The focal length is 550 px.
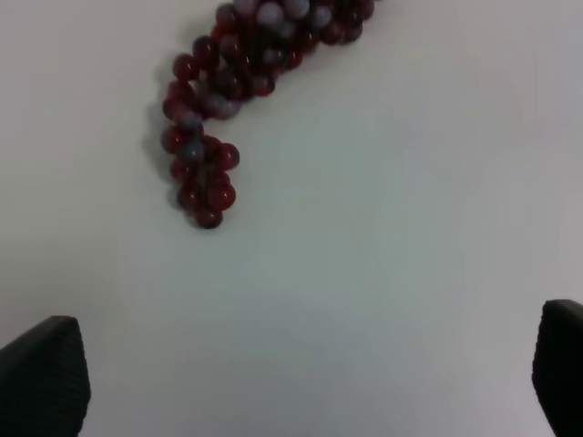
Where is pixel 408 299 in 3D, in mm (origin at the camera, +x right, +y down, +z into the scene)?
(75, 52, 368)

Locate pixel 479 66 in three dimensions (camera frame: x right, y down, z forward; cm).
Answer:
(13.6, -11.3, 41.2)

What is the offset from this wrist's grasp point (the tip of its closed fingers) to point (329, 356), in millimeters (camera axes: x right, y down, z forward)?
(19, 60, 237)

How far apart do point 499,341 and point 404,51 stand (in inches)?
8.52

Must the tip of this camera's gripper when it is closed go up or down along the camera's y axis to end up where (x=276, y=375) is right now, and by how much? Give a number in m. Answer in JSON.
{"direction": "down", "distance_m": 0.071}

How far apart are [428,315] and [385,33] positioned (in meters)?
0.21

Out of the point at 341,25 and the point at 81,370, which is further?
the point at 341,25

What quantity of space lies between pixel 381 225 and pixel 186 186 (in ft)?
0.44

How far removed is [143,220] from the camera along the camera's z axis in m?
0.38

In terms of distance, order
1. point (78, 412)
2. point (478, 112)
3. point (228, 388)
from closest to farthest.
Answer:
1. point (78, 412)
2. point (228, 388)
3. point (478, 112)

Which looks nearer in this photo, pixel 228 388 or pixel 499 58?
pixel 228 388

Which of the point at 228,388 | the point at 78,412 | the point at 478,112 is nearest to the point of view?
the point at 78,412

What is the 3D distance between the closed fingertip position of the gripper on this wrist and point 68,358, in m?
0.05

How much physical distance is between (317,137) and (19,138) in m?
0.20

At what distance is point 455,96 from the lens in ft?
1.33

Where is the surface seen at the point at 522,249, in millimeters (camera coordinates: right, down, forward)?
(154, 20, 379)

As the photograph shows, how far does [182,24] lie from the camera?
0.41 metres

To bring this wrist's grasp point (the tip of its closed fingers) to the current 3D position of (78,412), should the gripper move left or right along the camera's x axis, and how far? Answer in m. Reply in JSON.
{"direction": "left", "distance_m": 0.048}

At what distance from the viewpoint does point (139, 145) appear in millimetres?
388

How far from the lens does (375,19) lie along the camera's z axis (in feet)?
1.38

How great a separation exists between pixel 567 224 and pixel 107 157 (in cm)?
32.0

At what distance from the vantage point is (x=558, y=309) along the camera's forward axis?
0.364ft

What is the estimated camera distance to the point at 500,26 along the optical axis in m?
0.42

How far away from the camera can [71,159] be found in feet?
1.26

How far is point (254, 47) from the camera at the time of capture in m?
0.37

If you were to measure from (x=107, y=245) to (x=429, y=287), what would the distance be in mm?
215
